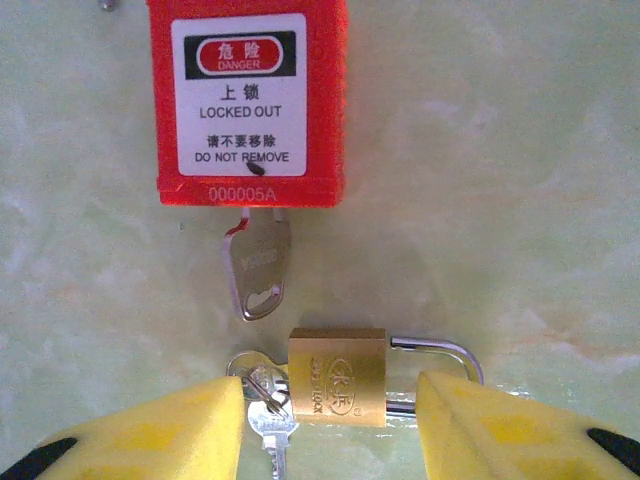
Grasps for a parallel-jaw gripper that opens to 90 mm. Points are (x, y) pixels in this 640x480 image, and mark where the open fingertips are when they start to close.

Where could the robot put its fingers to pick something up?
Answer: [[255, 370], [431, 369]]

